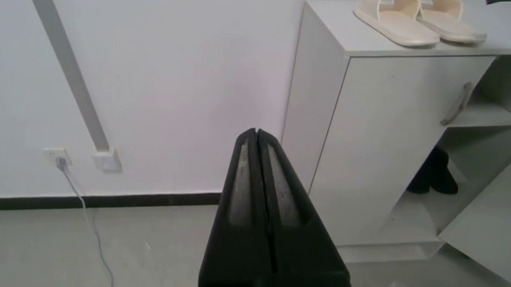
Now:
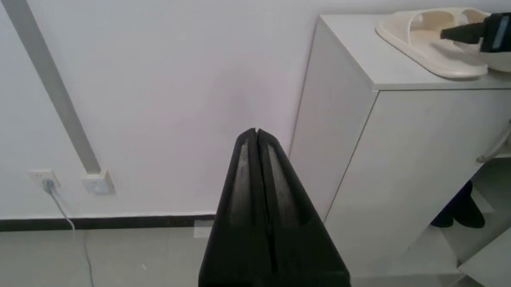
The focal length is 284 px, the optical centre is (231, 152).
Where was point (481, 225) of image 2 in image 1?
[455, 192]
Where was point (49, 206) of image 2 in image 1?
[61, 184]
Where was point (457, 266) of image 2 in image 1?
[437, 234]
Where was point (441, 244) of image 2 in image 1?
[423, 215]
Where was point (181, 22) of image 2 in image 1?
[184, 8]
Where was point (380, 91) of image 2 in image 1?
[351, 58]
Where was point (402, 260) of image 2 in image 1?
[388, 229]
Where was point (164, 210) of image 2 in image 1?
[167, 188]
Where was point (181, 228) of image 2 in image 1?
[184, 207]
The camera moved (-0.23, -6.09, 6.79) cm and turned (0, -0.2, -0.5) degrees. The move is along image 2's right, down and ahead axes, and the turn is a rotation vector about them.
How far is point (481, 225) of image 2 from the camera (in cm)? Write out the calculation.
Match in image 1: (455, 192)
Lens distortion: too large to triangulate
Depth ≈ 60.4 cm
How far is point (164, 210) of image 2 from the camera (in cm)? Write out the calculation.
Match in image 1: (167, 188)
Lens distortion: small
Corrected for the turn = (167, 188) rotated by (0, 0.2, 0.5) degrees = (168, 187)
Shift in y = 187 - 210 = -23 px
Pixels from centre = 187 - 152 = 35 px
Depth = (focal length × move down - pixels from centre × move ahead) / shift = (284 × (-6.09) - 35 × 6.79) / (-23) = (-1729.56 - 237.65) / (-23) = -1967.21 / (-23) = 85.5 cm
